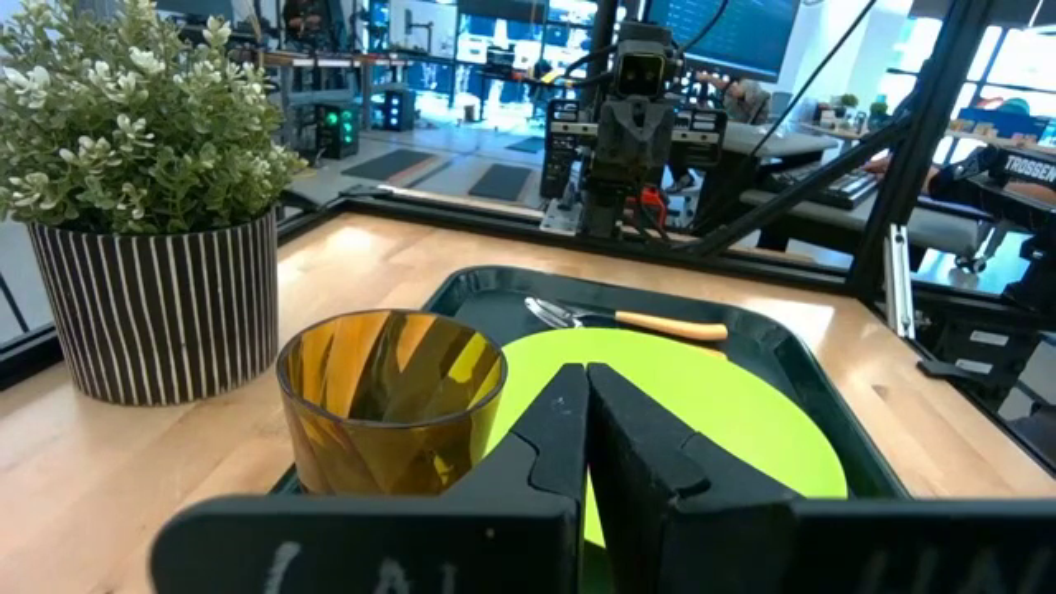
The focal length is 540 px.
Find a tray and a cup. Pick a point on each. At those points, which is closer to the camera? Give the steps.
Tray: at (482, 294), depth ≈ 57.9 cm
Cup: at (390, 372), depth ≈ 26.0 cm
Compare the depths: 26.0 < 57.9
Closer to the camera: cup
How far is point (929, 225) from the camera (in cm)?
88.9
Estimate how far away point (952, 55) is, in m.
0.610
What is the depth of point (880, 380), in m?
0.525
